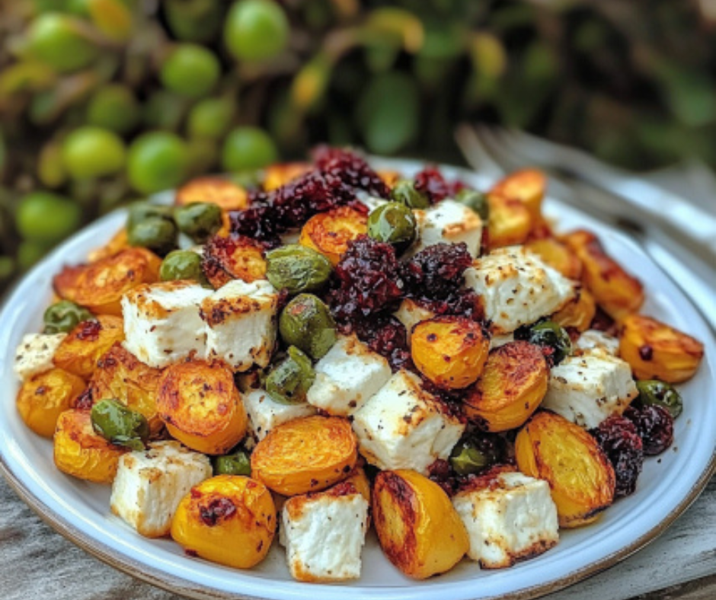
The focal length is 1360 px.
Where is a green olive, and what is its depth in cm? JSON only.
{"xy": [297, 269], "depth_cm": 45.7}
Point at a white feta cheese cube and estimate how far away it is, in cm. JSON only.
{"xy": [517, 288], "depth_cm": 46.8}
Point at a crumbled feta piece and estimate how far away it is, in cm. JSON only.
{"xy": [405, 426], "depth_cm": 43.1}
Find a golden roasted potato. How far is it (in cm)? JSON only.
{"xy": [567, 467], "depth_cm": 44.2}
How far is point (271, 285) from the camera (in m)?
0.46
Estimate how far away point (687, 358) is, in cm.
49.3
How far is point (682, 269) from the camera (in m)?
0.58
